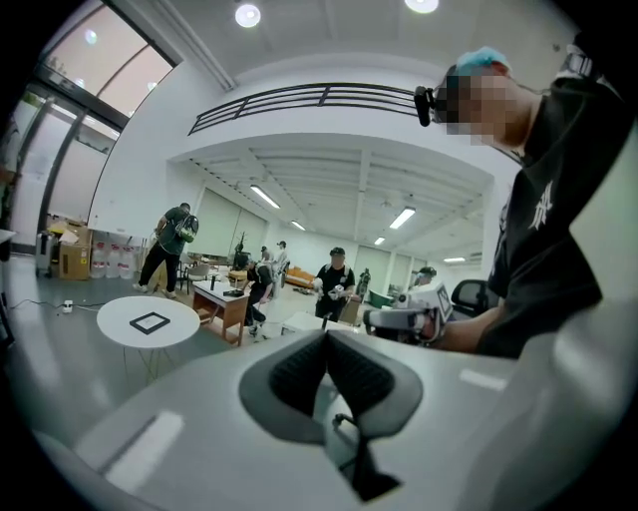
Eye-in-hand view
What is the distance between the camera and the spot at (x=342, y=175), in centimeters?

238.7 cm

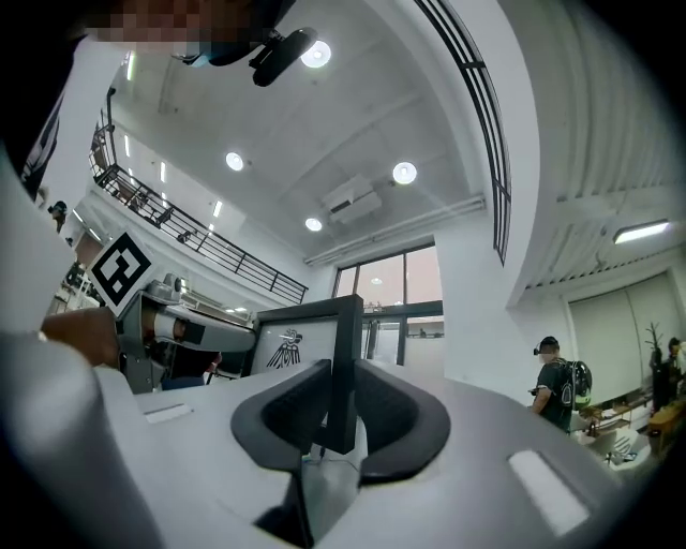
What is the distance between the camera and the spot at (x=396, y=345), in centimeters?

349.7 cm

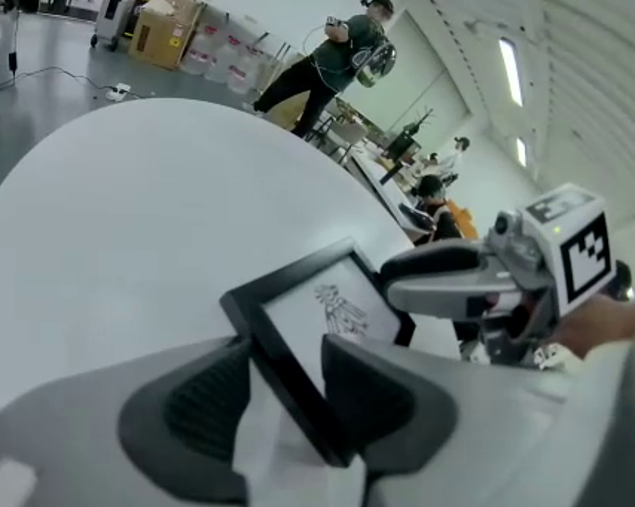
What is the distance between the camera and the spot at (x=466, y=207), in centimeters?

525.0 cm

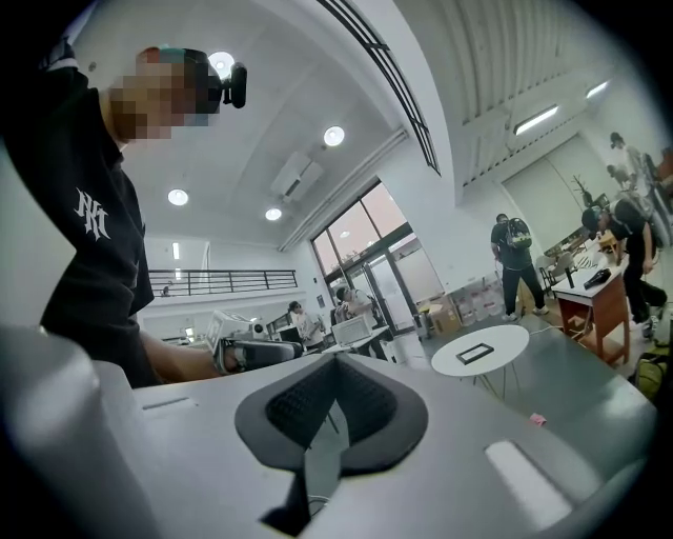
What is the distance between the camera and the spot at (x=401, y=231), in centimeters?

413.2 cm

